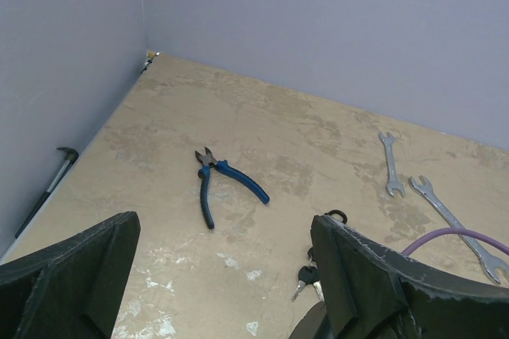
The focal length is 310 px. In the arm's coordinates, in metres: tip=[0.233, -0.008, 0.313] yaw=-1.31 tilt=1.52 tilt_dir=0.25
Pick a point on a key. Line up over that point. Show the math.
Key: pixel (309, 273)
Going straight down, the gripper lands: below the picture
Gap right in the picture ~ 0.153 m
Gap up in the picture ~ 0.091 m
Picture right, in the arm's axes = (cos(yaw), sin(yaw)) = (cos(-1.31), sin(-1.31)) = (0.258, -0.966)
Picture up, in the arm's axes = (-sin(yaw), cos(yaw)) = (0.966, 0.258)
Move = gap right * picture right + gap up * picture up = 0.153 * (0.258, -0.966) + 0.091 * (0.966, 0.258) = (0.127, -0.124) m
New position = tip + move = (0.233, -0.008) + (0.127, -0.124) = (0.360, -0.132) m
Length of the move = sqrt(0.127**2 + (-0.124)**2) = 0.177 m
Lined up to begin with (within 0.02 m)? 0.177 >= 0.02, so no
